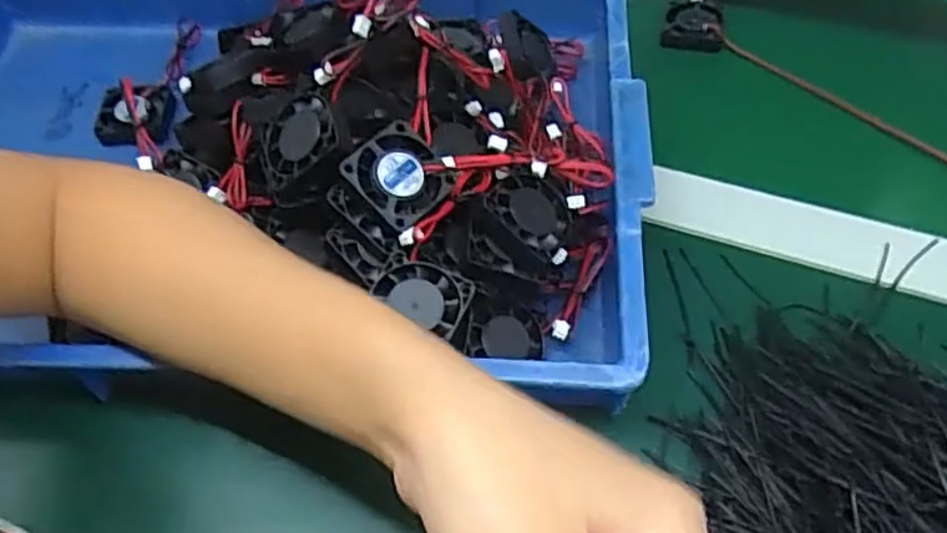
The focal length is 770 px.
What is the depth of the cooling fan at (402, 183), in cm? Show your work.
Edges: (366, 141), (431, 211)
Actual size ≈ 4.2 cm
Size in the image = √((431 - 366)² + (211 - 141)²) = 96 px
Distance from the camera = focal length · actual size / size in the image = 770 · 4.2 / 96 = 33.7 cm
